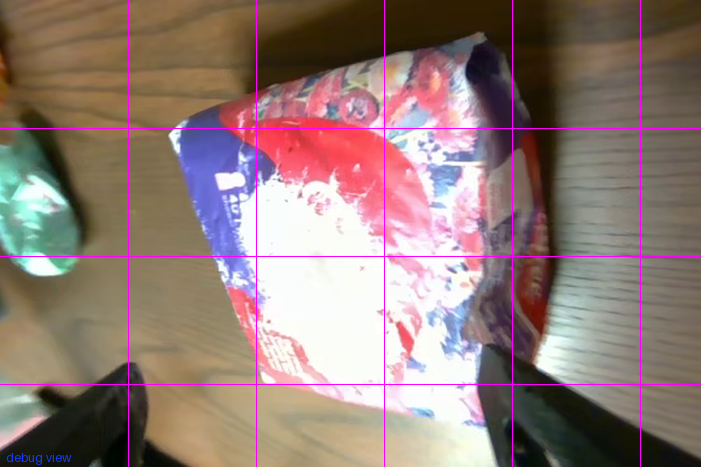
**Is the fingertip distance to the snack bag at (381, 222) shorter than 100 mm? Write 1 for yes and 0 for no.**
1

